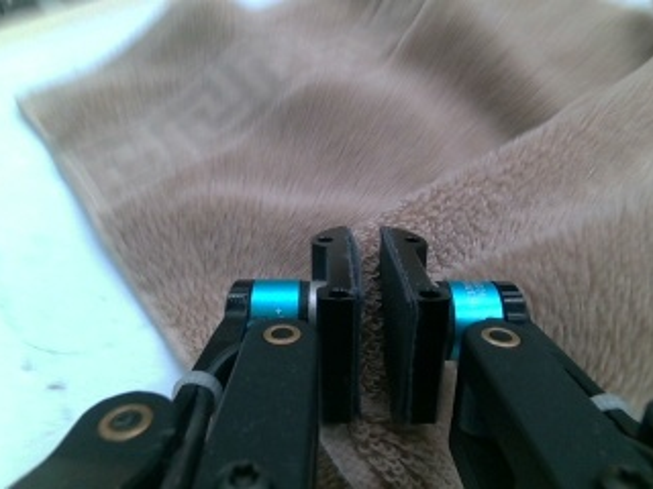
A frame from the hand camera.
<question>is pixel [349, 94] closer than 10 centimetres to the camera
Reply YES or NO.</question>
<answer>NO</answer>
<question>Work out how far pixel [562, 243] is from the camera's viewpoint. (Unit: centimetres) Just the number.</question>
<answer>11.6</answer>
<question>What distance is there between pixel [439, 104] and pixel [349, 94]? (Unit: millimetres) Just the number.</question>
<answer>45</answer>
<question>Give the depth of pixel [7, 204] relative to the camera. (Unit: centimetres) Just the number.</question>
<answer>18.8</answer>
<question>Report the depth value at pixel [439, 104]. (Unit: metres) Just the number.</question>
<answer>0.222</answer>
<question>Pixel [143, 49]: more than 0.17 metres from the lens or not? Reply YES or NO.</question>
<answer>YES</answer>
